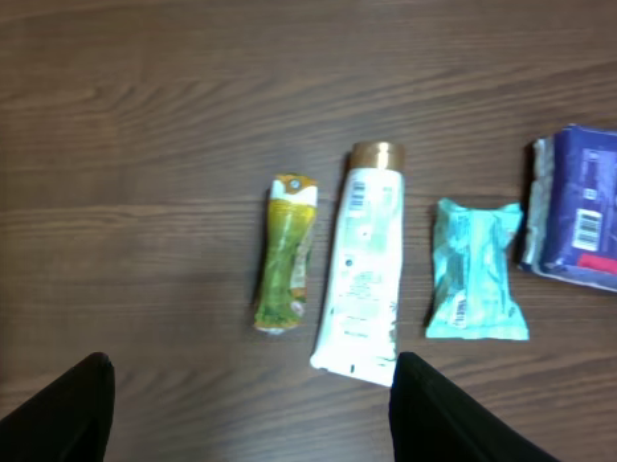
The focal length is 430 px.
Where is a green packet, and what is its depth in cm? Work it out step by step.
Location: (477, 310)
Opposite edges: (477, 337), (483, 209)
Size in the image = sqrt((483 - 477)^2 + (337 - 209)^2) = 128 px
Real size: about 11.6 cm
Distance from the camera = focal length * real size / size in the image = 430 * 11.6 / 128 = 39.0 cm
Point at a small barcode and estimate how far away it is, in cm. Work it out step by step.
Location: (589, 217)
Opposite edges: (584, 249), (590, 211)
Size in the image = sqrt((590 - 584)^2 + (249 - 211)^2) = 38 px
Real size: about 3.2 cm
Distance from the camera = focal length * real size / size in the image = 430 * 3.2 / 38 = 36.2 cm
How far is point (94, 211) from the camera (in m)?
0.424
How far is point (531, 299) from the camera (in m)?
0.408
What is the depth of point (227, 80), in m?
0.435
